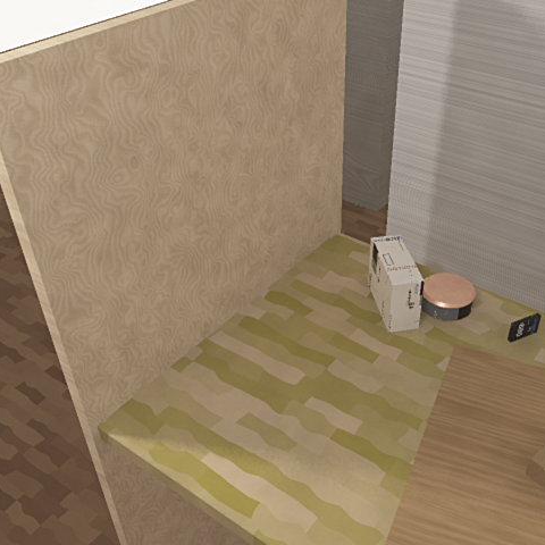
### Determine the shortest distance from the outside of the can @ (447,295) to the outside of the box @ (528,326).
0.070 m

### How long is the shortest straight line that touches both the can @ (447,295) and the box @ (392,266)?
0.017 m

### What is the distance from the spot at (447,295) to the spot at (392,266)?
0.106 m

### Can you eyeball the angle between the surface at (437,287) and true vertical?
90°

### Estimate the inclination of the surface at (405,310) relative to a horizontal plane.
90°

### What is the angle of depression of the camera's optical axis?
37°

